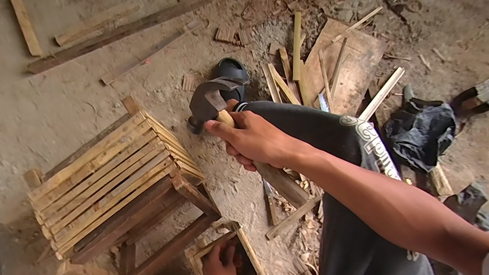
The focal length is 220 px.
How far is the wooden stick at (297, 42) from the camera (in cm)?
79.2
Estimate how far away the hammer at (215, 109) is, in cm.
30.8
